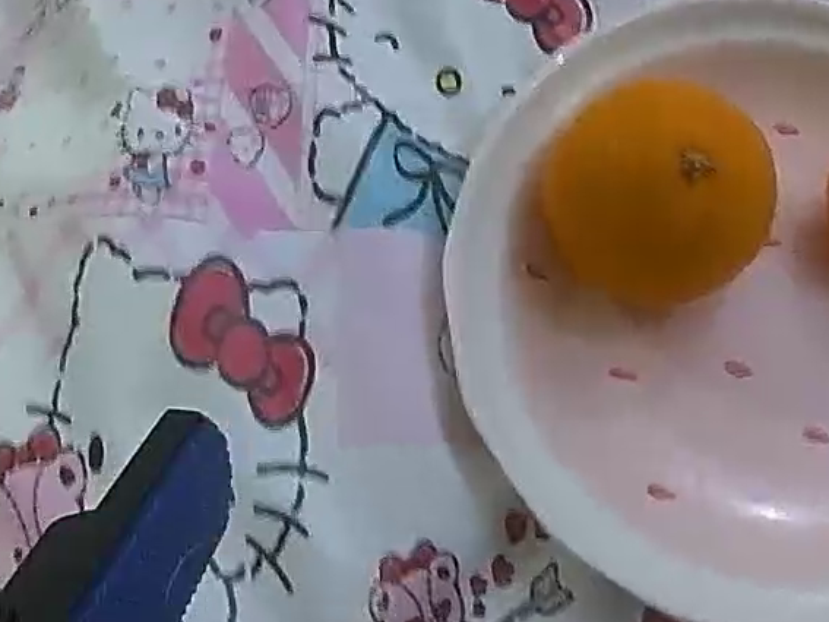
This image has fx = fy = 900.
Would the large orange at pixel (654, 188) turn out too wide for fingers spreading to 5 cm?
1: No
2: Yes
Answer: 2
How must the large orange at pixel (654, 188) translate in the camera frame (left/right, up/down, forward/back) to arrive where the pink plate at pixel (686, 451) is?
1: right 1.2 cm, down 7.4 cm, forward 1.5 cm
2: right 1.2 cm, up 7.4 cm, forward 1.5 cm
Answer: 1
